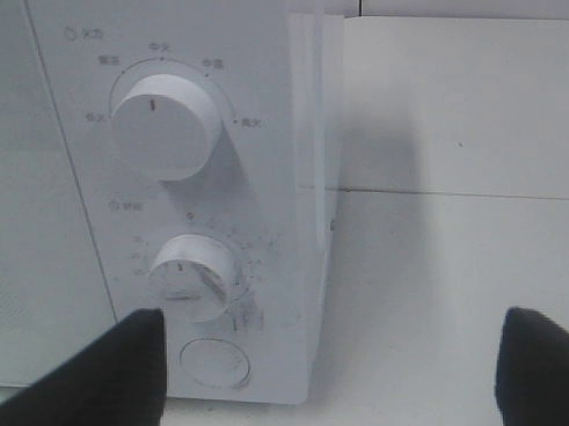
Operator: Is the small round button seen at [213, 361] narrow enough for a parallel gripper with a 0.018 meters stroke? Answer yes or no.
Robot: no
Operator: where is the microwave seen at [152, 86] relative to the small round button seen at [213, 361] in camera left/right, up/down, forward/back terms? Measure in metres.
Robot: left by 0.003 meters, up by 0.123 meters, back by 0.089 meters
Operator: Looking through the camera, how would the knob seen at [167, 123] have to move, left/right, up/down and forward/back, to end up at the microwave seen at [152, 86]? Measure in metres.
Robot: left by 0.005 meters, up by 0.013 meters, back by 0.000 meters
Operator: Does the knob seen at [167, 123] have a width below 0.06 meters? Answer yes or no.
Robot: yes
